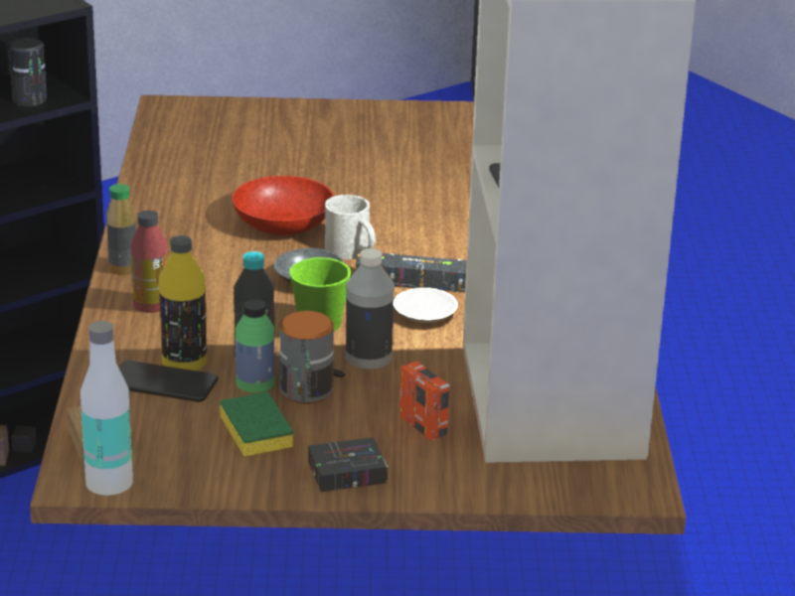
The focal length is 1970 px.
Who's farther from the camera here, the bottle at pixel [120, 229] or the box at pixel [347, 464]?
The bottle
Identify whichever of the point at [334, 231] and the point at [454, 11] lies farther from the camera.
The point at [454, 11]
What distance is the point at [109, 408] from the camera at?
8 feet
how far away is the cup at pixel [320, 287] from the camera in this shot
9 feet
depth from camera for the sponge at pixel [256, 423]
9 feet
